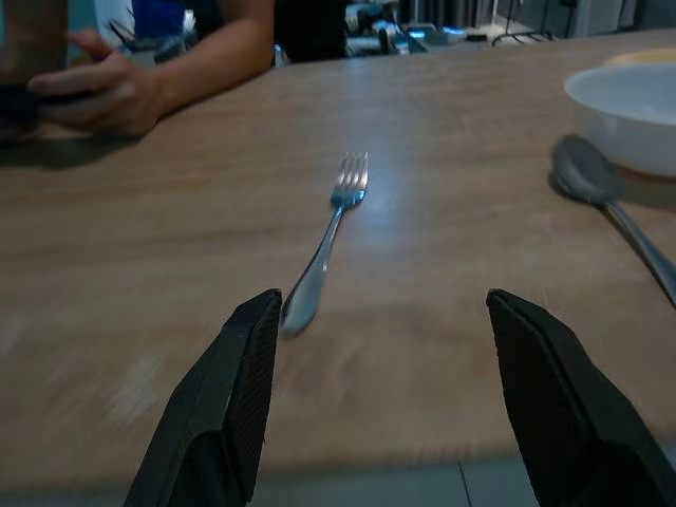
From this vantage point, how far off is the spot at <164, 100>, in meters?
0.472 m
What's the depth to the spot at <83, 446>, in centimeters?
16.3 cm
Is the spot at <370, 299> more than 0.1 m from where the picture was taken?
Yes
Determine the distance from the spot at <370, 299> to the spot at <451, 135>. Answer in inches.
9.0 in
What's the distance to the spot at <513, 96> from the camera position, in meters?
0.464 m
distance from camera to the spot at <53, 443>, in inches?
6.5 in
